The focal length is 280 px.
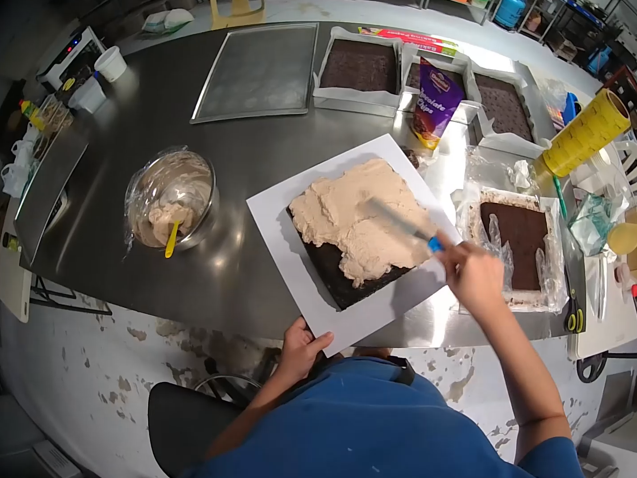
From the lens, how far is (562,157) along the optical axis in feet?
1.622

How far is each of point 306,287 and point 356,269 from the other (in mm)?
88

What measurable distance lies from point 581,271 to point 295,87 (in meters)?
0.962

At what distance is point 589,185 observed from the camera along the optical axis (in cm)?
59.2

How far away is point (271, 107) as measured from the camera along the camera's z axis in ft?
2.158

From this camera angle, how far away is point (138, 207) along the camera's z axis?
496mm

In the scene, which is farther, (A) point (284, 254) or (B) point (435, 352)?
(B) point (435, 352)

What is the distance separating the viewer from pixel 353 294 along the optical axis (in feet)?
1.335

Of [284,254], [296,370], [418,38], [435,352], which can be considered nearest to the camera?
[296,370]

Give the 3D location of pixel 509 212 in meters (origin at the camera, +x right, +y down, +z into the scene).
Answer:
(0.439, -0.064, 0.520)

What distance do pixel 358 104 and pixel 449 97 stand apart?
23.7 cm

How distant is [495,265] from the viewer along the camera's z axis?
0.300m

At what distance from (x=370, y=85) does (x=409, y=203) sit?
41.9cm

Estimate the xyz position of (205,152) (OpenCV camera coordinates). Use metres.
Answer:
(-0.326, -0.244, 0.707)

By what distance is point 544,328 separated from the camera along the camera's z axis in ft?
1.512

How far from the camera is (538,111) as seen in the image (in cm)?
63.2

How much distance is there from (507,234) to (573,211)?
307 millimetres

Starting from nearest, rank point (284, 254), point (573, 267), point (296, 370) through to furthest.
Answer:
point (296, 370)
point (284, 254)
point (573, 267)

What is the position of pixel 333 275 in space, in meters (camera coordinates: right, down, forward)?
(0.021, 0.054, 0.404)

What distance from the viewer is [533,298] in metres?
0.481

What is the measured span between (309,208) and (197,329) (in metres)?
1.137

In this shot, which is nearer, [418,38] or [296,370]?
[296,370]

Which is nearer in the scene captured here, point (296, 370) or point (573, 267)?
point (296, 370)
